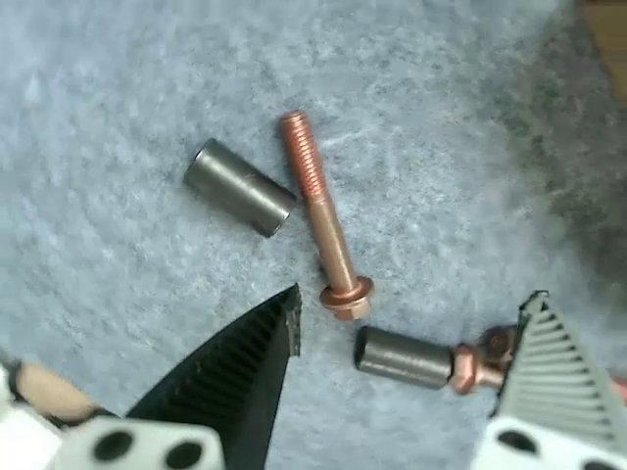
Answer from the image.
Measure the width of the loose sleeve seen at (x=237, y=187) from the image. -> 0.017 m
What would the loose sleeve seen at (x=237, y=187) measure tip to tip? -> 0.034 m
